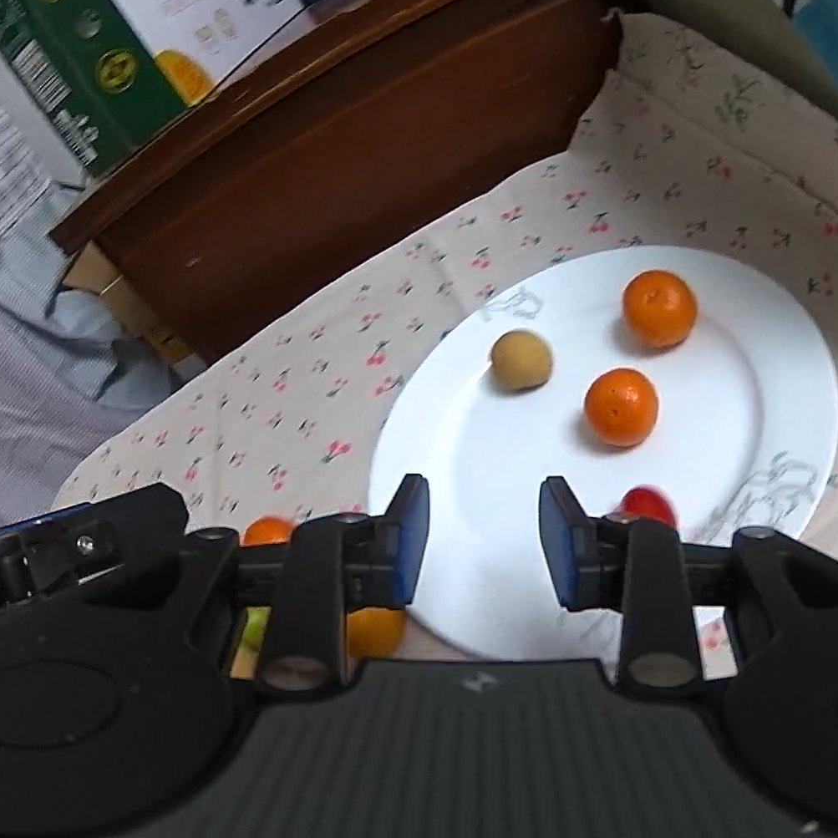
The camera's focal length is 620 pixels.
The orange at x=660, y=307 has a width of 34 mm.
Of the orange at x=660, y=307 and the white plate at x=738, y=447, the more distant from the viewpoint is the orange.
